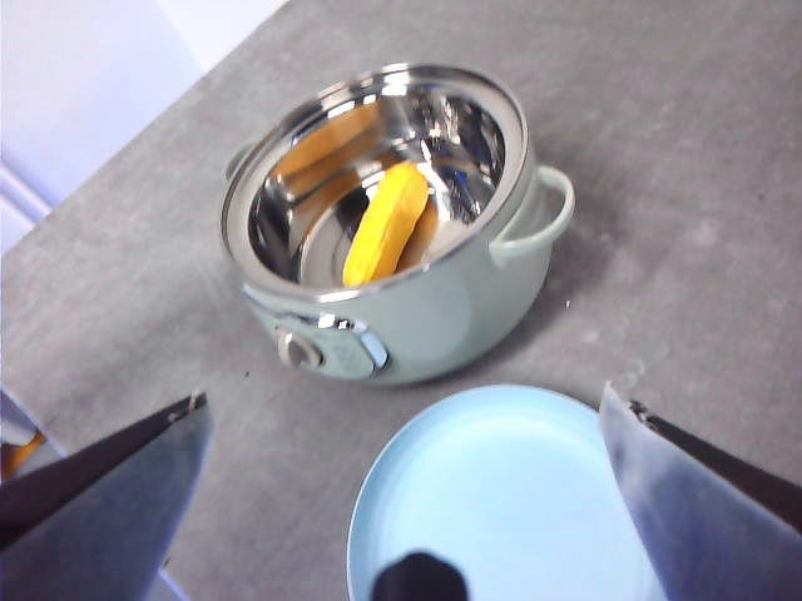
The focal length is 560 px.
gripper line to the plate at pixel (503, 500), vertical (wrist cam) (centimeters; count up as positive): -19
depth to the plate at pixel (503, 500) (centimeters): 38
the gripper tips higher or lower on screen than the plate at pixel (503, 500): higher
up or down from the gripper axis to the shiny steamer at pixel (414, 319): down
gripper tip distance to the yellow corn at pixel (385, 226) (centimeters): 32
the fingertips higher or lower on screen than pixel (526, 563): higher
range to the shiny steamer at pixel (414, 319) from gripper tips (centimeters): 23
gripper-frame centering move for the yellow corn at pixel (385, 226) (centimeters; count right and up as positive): [-2, -4]
